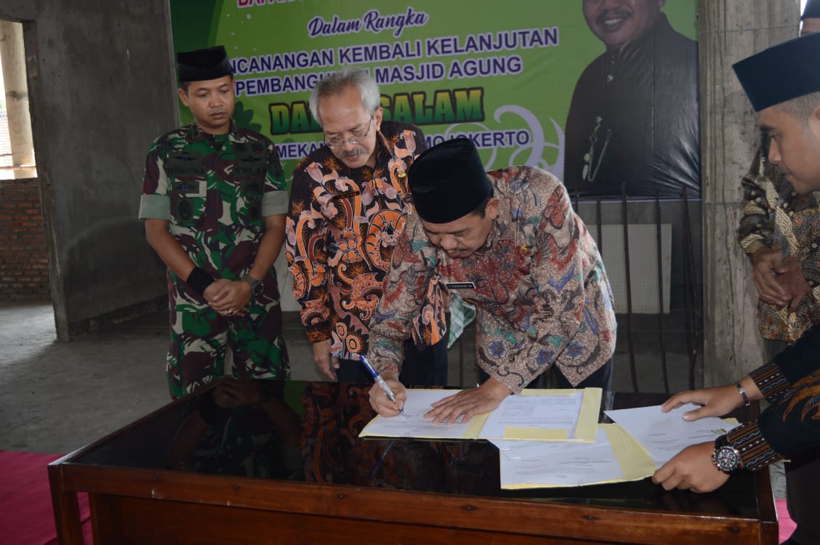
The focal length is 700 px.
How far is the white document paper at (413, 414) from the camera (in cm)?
157.7
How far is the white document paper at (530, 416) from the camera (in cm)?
158.7
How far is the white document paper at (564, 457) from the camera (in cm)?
131.9
